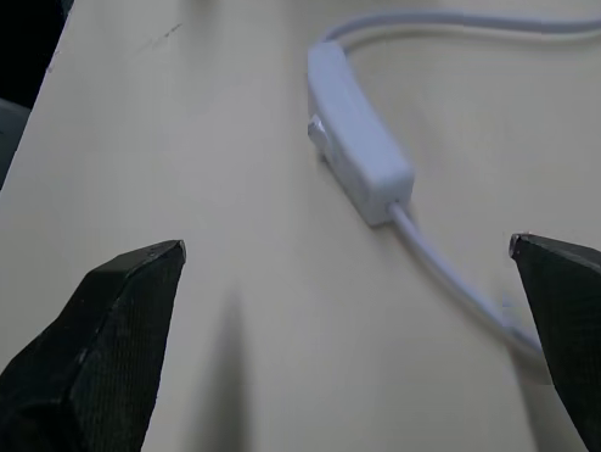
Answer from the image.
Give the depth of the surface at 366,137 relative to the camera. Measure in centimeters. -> 13.4 cm
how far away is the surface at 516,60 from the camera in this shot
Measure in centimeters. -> 17.3 cm
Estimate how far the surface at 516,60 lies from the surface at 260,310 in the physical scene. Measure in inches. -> 5.1 in
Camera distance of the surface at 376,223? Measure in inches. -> 5.7 in
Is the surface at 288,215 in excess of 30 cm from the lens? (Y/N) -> N
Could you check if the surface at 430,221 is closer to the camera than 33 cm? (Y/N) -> Y
